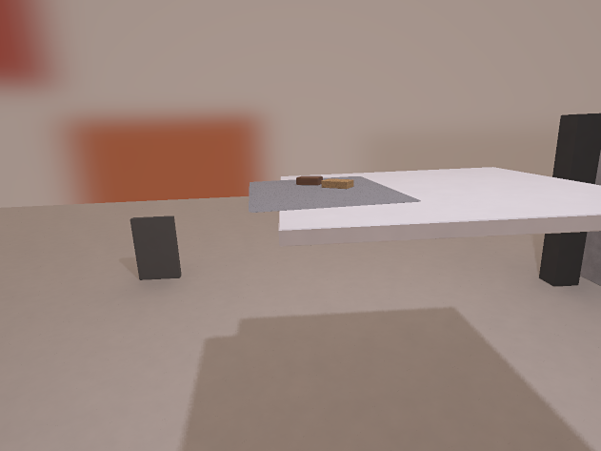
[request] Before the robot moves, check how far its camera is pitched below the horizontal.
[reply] 15 deg.
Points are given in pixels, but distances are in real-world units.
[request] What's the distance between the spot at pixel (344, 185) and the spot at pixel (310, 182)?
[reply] 117 millimetres.
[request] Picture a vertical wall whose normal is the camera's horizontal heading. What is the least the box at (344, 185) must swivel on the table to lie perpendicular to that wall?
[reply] 57 deg.
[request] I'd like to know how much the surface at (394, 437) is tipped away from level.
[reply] 0 deg.
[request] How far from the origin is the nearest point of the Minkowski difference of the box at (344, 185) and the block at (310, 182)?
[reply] 27 millimetres.
